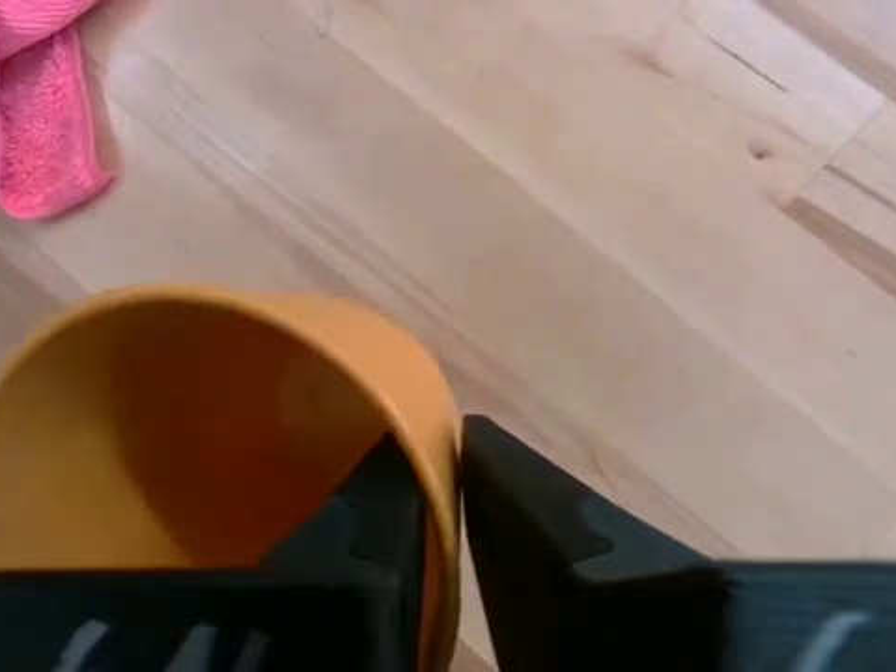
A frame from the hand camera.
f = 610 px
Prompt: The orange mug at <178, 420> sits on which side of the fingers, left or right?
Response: Should be left.

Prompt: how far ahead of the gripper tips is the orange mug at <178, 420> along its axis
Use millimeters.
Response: Still 14 millimeters.

